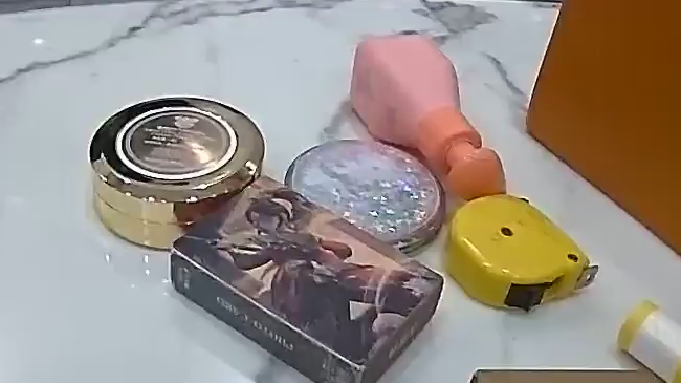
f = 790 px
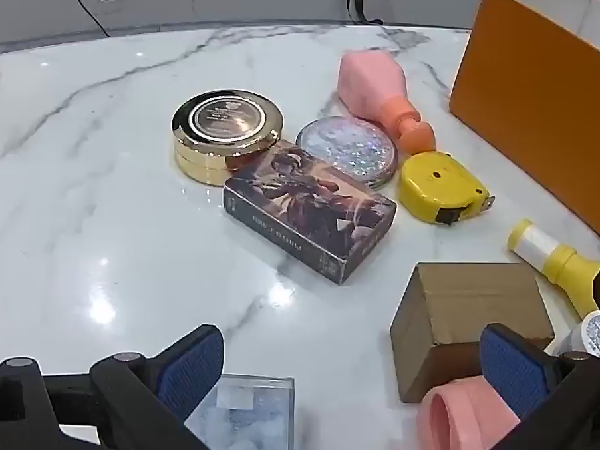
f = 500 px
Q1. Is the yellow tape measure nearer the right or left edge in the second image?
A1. right

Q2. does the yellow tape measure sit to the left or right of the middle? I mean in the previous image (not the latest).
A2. right

